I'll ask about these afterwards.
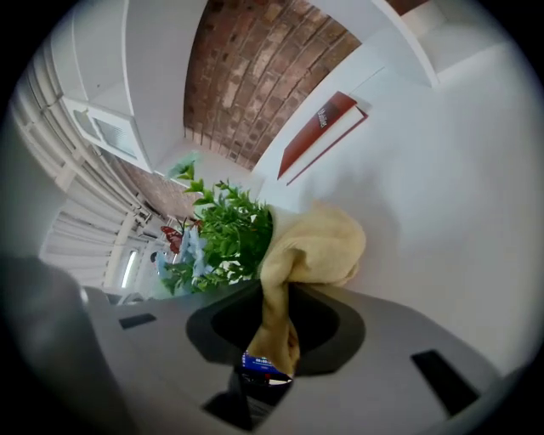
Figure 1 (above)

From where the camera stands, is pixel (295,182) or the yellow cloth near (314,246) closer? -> yellow cloth near (314,246)
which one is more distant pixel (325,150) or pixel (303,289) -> pixel (325,150)
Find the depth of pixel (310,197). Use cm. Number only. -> 24.6
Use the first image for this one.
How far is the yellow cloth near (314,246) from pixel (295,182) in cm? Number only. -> 25.6
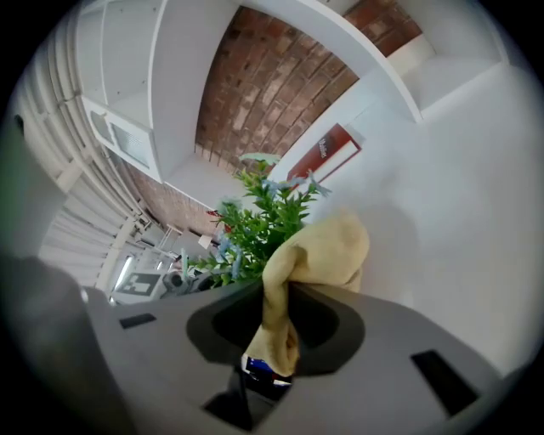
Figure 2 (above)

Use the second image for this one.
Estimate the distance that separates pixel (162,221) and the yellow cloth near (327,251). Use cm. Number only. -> 386.6
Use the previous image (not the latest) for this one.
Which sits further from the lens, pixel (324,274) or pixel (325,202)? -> pixel (325,202)
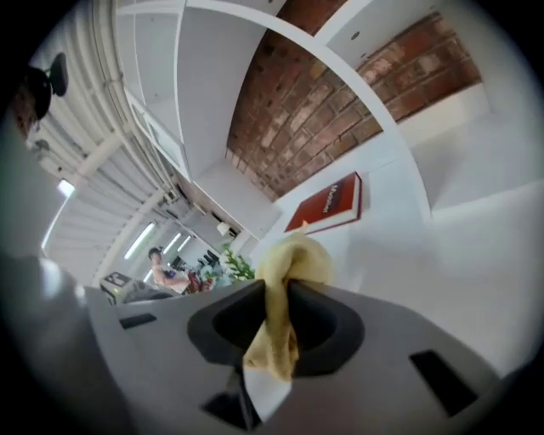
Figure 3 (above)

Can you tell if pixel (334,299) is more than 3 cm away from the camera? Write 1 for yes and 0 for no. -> 1
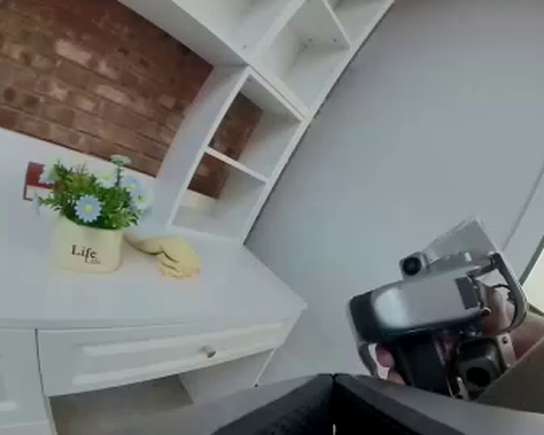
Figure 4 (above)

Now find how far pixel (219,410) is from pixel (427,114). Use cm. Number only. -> 117.1
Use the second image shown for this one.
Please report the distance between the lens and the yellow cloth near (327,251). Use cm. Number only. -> 10.0
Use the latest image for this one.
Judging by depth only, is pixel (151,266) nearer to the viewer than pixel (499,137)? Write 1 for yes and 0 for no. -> 1
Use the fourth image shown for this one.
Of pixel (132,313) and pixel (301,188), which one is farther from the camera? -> pixel (301,188)
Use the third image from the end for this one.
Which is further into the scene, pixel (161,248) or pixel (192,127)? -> pixel (161,248)
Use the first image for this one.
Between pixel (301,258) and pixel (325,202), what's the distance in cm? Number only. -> 13.4
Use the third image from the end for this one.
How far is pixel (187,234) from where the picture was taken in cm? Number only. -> 219.3
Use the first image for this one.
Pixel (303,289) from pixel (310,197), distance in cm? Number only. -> 19.2
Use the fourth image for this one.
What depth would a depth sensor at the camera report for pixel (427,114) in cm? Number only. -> 88.2
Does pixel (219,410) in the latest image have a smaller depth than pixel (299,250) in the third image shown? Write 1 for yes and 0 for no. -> 1
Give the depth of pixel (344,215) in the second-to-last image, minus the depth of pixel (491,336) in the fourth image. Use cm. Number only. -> 15.2
